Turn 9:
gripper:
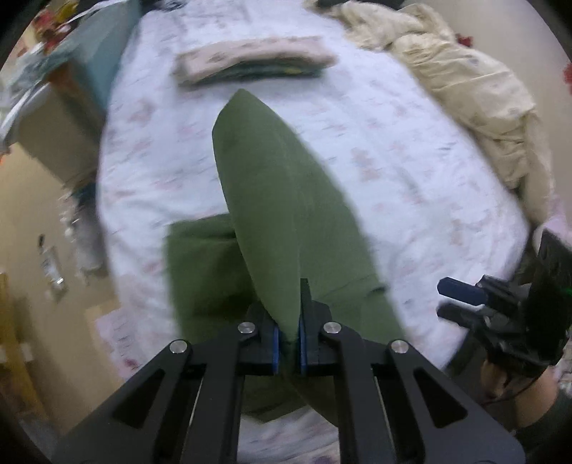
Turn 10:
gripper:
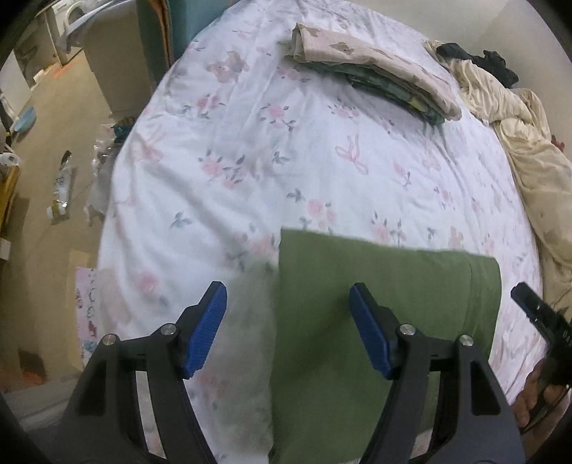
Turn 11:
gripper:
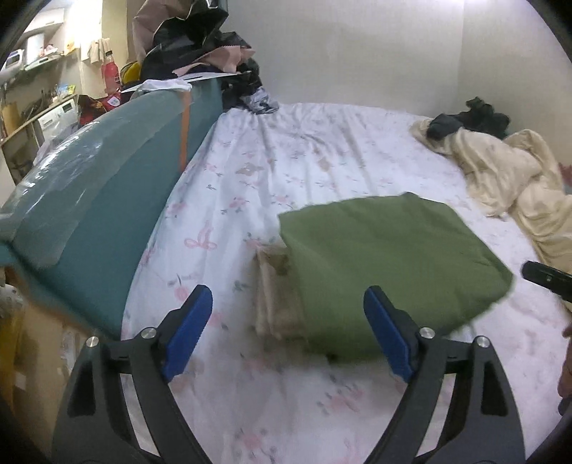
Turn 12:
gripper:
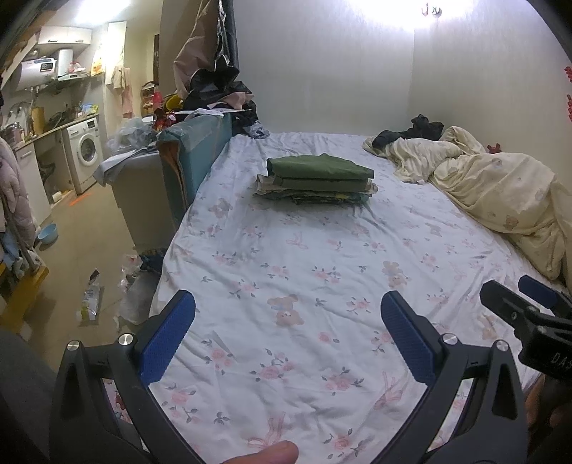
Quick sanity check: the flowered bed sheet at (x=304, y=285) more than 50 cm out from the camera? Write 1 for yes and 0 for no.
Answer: 0
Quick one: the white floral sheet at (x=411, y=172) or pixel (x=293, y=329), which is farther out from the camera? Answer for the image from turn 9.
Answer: white floral sheet at (x=411, y=172)
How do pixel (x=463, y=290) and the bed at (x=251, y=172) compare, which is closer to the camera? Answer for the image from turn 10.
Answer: pixel (x=463, y=290)
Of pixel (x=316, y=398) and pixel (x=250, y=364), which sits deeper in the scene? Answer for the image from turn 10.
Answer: pixel (x=250, y=364)
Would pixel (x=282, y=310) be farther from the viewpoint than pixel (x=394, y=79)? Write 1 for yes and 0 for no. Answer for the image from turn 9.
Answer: 0
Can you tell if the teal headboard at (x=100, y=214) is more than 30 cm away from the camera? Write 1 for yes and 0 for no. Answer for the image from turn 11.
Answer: 0
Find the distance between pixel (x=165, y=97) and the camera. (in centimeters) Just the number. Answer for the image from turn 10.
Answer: 21.7
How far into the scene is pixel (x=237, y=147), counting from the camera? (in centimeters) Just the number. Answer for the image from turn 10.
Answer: 21.9
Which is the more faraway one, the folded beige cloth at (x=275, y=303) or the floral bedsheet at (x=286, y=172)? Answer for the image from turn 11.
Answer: floral bedsheet
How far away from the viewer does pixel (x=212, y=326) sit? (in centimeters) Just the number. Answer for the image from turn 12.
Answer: 28.4
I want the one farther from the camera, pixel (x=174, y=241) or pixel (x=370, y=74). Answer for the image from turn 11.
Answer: pixel (x=370, y=74)
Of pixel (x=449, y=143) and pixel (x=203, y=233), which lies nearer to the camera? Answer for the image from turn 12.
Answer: pixel (x=203, y=233)
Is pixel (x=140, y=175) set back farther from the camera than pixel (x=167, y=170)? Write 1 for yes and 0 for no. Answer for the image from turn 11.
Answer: 0
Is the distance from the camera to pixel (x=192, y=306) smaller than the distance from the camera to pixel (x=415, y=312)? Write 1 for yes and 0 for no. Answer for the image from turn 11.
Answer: 1
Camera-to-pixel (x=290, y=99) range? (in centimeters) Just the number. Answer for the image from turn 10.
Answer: 26.0
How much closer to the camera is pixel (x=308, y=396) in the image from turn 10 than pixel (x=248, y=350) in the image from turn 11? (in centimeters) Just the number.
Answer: 10.3
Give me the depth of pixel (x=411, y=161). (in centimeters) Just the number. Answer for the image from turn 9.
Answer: 40.8
